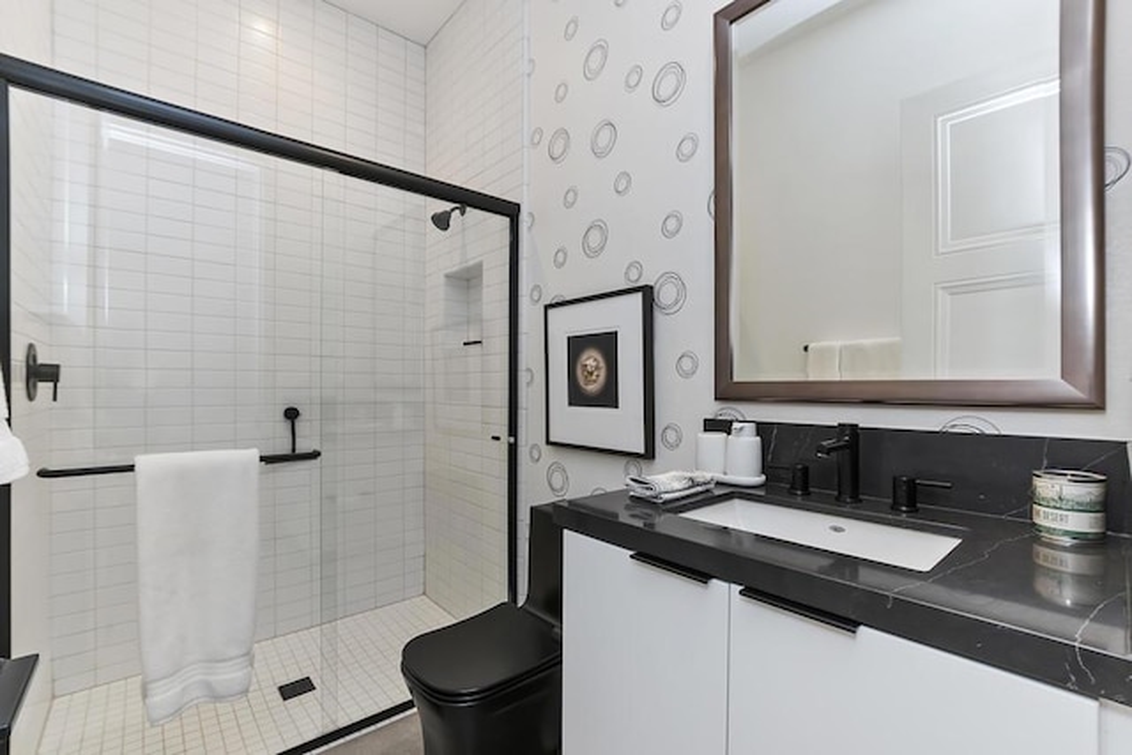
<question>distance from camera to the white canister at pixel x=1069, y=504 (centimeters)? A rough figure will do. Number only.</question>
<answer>83</answer>
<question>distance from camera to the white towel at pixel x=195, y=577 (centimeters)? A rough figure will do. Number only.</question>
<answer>133</answer>
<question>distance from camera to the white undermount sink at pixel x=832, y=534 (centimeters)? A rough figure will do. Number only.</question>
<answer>98</answer>
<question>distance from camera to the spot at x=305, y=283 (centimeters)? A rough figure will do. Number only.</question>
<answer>179</answer>
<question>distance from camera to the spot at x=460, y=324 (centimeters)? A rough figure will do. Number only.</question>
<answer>197</answer>
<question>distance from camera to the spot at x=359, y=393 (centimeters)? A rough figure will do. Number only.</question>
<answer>185</answer>
